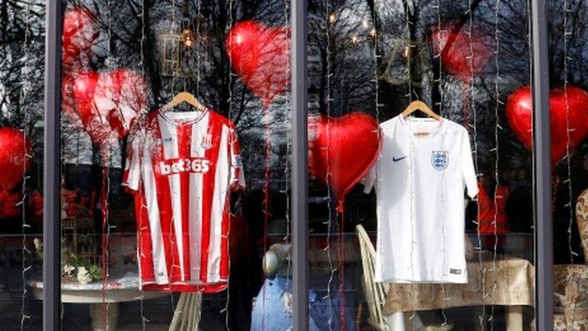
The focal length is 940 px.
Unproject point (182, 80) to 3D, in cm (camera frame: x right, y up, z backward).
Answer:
(-49, 38, -416)

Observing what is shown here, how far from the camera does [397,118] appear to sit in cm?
416

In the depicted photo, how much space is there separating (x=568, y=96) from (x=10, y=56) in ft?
7.96

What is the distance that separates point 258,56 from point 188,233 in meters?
0.83

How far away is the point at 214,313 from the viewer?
4112 mm

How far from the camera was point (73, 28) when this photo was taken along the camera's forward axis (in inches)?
157

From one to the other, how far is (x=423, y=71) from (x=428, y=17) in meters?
0.25

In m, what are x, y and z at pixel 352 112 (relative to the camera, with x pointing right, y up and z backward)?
(0.26, 0.23, -4.15)

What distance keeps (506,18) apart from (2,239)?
2388 millimetres

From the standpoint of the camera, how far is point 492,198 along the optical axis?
414 cm

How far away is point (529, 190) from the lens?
4.05 metres

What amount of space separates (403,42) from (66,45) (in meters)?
1.47

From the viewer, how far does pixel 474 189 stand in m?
4.13

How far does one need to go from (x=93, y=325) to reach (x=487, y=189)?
71.9 inches

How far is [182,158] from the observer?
4.12 metres

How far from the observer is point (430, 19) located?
4.25 metres

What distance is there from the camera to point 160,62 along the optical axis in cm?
415

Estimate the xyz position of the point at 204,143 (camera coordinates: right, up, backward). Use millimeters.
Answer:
(-391, 96, -4120)
